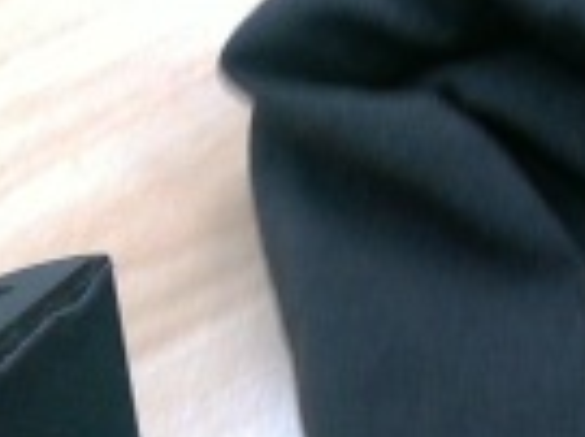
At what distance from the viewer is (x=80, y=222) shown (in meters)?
0.182

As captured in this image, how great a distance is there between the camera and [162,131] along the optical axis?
0.619 feet

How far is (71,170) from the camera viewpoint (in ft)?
0.619

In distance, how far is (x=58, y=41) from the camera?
20.5 cm

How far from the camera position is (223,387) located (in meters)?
0.160

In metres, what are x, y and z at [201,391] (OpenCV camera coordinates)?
(-0.014, 0.029, 0.161)

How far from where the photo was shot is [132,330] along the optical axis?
169mm

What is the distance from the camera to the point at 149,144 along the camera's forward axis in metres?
0.188

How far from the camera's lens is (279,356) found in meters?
0.160

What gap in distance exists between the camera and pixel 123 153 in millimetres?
188
